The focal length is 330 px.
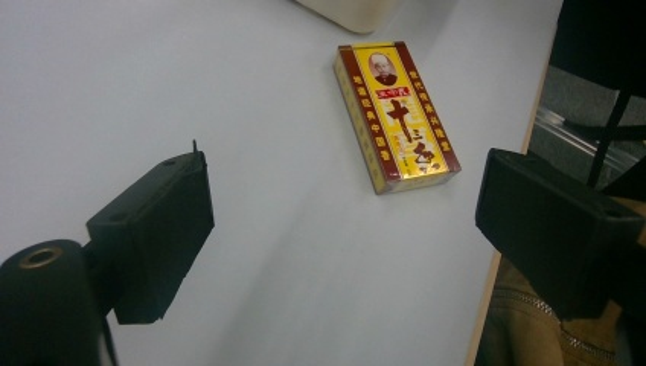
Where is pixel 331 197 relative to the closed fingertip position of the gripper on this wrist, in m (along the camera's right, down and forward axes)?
(0.001, 0.014, 0.120)

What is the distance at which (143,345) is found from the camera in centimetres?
17.3

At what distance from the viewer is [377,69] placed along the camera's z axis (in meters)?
0.254

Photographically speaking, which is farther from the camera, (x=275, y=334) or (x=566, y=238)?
(x=275, y=334)

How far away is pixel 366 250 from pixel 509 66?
24.1cm

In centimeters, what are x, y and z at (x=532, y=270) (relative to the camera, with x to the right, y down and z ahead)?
(5.1, 2.1, 8.0)

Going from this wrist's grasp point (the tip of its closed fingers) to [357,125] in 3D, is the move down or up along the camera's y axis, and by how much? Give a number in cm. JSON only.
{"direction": "up", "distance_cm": 3.8}

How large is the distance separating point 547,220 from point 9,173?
269 millimetres

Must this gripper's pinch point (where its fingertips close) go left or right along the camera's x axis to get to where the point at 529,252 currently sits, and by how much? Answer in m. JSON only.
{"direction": "right", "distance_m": 0.046}

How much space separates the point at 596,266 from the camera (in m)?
0.066

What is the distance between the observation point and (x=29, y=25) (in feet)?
0.796

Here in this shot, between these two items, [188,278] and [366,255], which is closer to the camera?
[188,278]

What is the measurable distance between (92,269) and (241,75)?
0.717 ft

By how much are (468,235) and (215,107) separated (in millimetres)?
204

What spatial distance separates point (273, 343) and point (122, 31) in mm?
254

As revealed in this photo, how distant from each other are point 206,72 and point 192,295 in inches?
6.43

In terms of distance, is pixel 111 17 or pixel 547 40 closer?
pixel 111 17

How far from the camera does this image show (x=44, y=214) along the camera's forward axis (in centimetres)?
19.1

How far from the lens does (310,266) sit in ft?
0.676

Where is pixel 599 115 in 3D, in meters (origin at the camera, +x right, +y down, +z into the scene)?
(1.105, -0.273, 1.311)

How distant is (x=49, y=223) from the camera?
19.0cm

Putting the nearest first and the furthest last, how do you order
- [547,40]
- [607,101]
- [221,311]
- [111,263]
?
1. [111,263]
2. [221,311]
3. [547,40]
4. [607,101]

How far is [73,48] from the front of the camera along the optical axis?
241mm

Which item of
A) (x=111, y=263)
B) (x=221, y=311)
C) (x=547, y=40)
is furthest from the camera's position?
(x=547, y=40)

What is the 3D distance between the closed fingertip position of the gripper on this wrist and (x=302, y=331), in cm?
12.3

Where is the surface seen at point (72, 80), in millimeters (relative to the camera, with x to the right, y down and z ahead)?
(-176, -72, 230)

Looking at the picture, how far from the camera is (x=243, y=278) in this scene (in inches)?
7.72
